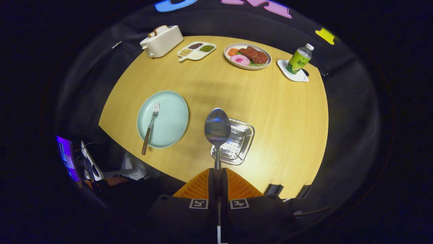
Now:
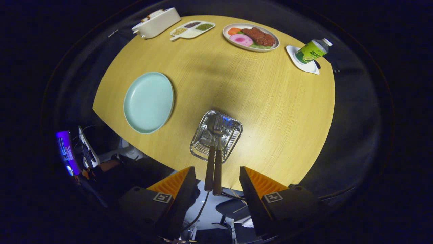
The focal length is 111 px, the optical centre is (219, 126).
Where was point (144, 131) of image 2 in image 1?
[158, 146]
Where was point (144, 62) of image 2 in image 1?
[154, 82]
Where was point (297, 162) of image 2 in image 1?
[305, 163]
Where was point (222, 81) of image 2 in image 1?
[229, 99]
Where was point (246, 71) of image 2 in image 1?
[247, 89]
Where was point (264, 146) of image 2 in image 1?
[273, 151]
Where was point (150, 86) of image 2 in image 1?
[164, 104]
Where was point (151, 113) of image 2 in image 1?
[165, 129]
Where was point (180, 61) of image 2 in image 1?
[190, 83]
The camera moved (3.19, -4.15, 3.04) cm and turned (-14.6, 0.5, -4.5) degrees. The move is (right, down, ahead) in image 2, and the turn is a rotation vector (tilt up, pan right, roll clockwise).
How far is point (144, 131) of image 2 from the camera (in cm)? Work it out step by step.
In image 1: (158, 146)
Lens distortion: too large to triangulate
Depth: about 28.4 cm
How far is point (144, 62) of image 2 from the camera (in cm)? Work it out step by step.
In image 1: (154, 82)
Lens distortion: too large to triangulate
Depth: about 28.1 cm
